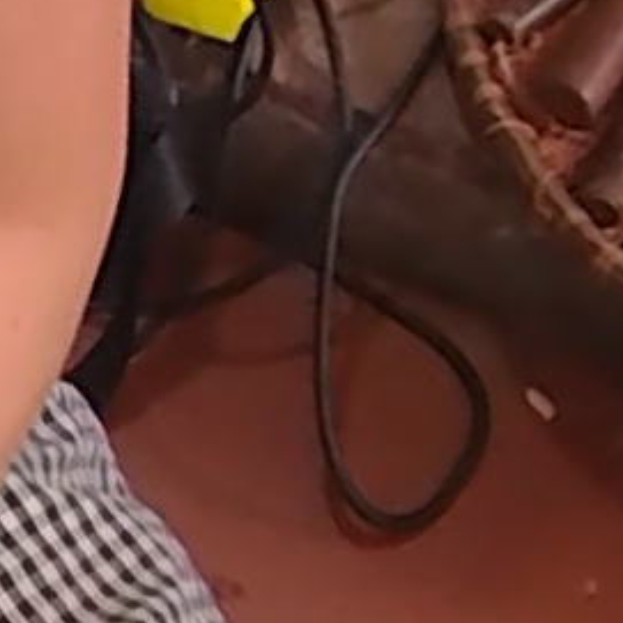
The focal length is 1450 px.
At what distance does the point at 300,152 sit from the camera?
2.073 feet

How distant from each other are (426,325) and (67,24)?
1.292 feet

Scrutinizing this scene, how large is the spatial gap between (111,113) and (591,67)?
32.8cm

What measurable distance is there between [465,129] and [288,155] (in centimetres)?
8.6

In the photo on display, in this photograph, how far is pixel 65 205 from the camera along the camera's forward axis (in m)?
0.288

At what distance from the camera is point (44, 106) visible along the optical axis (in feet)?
0.906

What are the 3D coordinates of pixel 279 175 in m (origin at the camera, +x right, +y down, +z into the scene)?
(-0.014, -0.061, 0.649)

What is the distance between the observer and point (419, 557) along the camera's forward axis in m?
0.589

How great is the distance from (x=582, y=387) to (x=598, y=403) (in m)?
0.010

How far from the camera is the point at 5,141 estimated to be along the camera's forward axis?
27.4cm

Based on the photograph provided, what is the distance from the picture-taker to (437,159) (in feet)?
1.962

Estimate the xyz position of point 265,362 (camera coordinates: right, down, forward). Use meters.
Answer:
(-0.020, 0.022, 0.632)

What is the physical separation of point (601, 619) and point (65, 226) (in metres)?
0.358

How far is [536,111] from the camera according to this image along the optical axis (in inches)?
22.52

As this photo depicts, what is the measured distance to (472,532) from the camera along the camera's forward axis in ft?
1.968

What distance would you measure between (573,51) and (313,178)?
0.416ft

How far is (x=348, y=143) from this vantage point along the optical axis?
60.7cm

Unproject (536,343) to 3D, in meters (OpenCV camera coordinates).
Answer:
(0.101, 0.014, 0.647)
